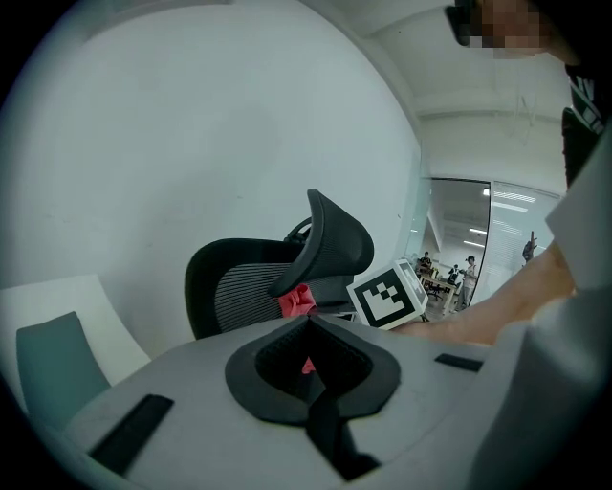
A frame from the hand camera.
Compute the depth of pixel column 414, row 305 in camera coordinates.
Close to 12.3 cm.
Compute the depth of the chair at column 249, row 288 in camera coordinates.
Close to 20.5 cm.
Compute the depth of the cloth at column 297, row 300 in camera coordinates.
Close to 23.5 cm.
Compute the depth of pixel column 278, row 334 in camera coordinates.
Close to 7.6 cm.
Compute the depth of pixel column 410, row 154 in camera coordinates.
Close to 124.9 cm.
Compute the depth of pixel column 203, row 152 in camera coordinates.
Close to 34.8 cm.
